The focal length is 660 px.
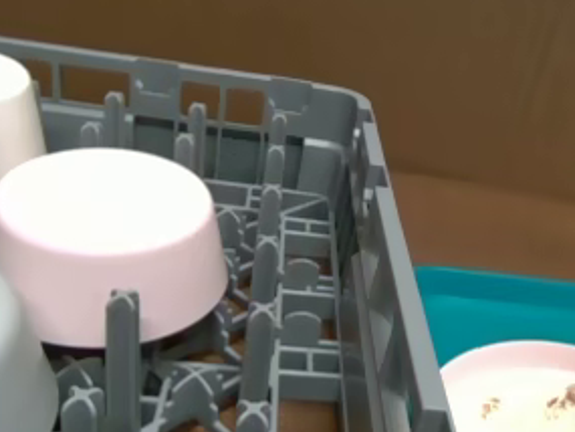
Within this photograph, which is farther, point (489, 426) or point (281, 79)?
point (281, 79)

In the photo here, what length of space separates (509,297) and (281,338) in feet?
0.580

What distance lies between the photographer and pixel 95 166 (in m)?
0.336

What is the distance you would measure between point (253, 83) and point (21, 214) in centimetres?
22.9

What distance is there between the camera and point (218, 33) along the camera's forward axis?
0.587m

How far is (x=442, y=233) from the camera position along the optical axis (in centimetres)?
52.5

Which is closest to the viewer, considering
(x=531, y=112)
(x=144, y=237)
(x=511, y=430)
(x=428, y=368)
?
(x=428, y=368)

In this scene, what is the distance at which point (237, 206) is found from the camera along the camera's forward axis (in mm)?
482

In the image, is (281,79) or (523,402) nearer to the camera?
(523,402)

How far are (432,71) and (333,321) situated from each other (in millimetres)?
287

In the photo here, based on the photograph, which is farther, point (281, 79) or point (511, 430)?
point (281, 79)

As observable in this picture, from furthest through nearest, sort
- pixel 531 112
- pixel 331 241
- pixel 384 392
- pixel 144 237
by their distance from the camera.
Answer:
pixel 531 112
pixel 331 241
pixel 144 237
pixel 384 392

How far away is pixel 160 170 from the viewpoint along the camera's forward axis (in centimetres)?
34.1

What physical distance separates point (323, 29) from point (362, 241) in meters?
0.287

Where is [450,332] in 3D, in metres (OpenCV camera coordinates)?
(0.104, 0.073, 0.405)

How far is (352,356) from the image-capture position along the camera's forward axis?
321 mm

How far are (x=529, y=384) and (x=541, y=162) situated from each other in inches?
12.33

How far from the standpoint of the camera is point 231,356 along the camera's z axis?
13.37 inches

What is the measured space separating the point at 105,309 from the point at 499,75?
43.7 cm

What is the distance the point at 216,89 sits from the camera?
505 millimetres

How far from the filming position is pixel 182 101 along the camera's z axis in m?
0.497

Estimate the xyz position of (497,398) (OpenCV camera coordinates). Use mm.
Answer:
(112, 98, 338)

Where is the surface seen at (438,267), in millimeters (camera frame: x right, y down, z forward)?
(104, 35, 440)
